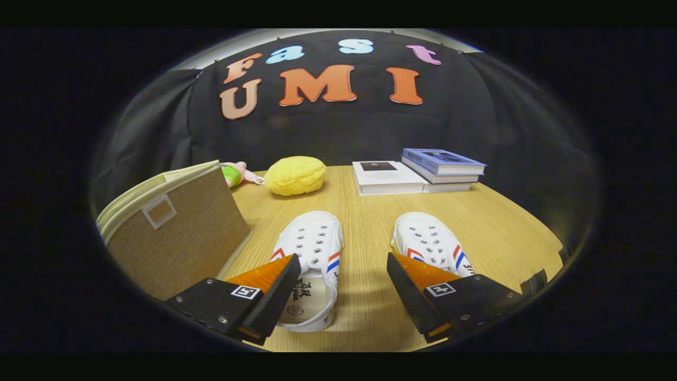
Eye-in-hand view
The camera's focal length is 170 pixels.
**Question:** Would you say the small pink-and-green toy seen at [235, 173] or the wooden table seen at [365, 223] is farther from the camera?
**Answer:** the small pink-and-green toy

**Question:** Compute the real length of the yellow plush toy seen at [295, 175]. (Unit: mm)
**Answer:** 160 mm

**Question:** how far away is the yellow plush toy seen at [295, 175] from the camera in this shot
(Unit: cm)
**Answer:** 38.8 cm

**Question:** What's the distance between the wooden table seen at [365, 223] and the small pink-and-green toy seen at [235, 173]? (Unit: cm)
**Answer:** 45.8 cm

